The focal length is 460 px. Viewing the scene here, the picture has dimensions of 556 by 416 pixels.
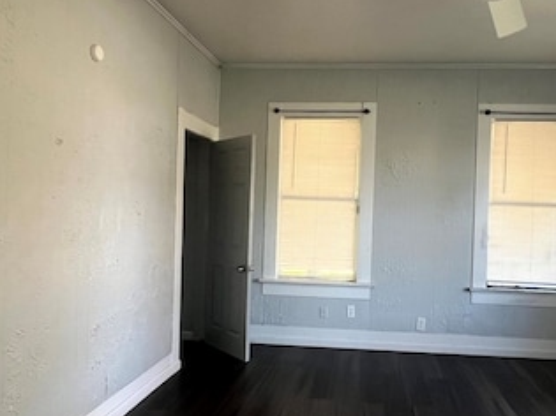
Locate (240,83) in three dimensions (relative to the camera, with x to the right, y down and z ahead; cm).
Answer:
(-32, -121, 461)

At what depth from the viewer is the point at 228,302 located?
4206mm

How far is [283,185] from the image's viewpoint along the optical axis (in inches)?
180

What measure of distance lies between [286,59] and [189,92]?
997 millimetres

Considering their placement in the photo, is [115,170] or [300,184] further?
[300,184]

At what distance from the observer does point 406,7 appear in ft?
9.93

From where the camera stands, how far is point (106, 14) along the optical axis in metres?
2.74

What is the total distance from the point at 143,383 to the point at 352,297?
199 centimetres

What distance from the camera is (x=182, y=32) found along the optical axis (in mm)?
3743

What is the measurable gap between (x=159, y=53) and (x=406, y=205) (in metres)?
2.47

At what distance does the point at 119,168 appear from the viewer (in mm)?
2928

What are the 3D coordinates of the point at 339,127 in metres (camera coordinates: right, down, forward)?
(0.63, -0.78, 4.46)

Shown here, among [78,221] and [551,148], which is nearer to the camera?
[78,221]

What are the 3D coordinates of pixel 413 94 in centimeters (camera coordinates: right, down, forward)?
(131, -108, 427)

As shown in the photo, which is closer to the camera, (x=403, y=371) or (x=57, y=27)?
(x=57, y=27)

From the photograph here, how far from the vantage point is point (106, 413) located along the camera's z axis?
9.28 feet

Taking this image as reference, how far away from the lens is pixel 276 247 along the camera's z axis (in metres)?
4.56

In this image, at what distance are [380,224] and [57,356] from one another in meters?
2.89

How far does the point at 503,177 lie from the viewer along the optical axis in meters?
4.11

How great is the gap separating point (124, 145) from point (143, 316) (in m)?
1.17

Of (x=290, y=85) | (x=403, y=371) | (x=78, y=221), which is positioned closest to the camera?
(x=78, y=221)

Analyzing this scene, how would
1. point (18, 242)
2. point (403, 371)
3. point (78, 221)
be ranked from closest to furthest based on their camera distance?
1. point (18, 242)
2. point (78, 221)
3. point (403, 371)

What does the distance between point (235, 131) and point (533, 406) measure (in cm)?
345
